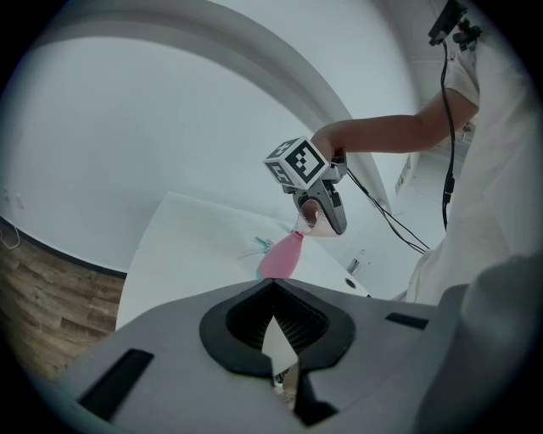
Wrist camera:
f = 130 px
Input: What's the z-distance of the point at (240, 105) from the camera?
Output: 44.1 centimetres
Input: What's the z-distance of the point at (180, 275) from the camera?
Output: 20.4 centimetres
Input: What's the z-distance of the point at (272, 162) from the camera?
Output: 20.3 centimetres
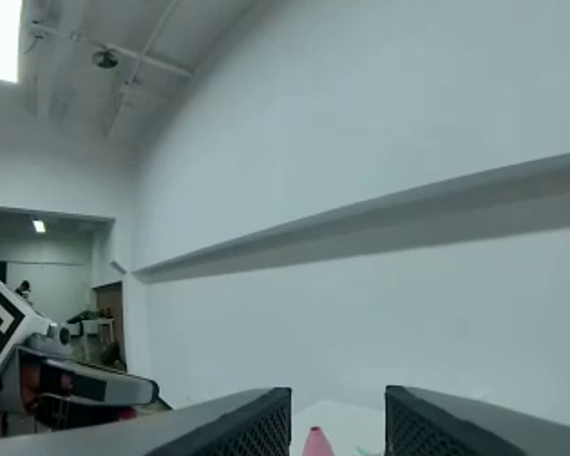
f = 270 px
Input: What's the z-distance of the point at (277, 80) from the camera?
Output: 135.0 centimetres
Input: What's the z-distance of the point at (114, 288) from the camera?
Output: 443.0 centimetres
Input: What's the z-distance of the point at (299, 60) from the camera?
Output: 123.9 centimetres
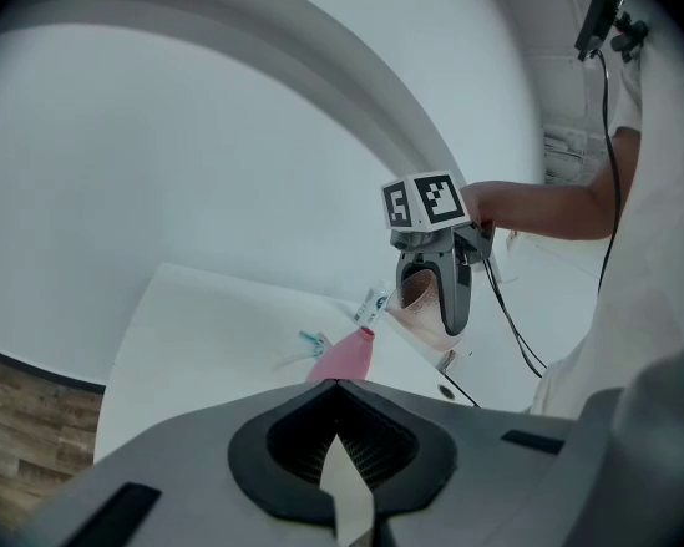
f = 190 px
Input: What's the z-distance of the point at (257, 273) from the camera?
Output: 58.1 centimetres
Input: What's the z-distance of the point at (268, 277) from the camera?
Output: 60.7 centimetres
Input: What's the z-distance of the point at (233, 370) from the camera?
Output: 23.6 centimetres
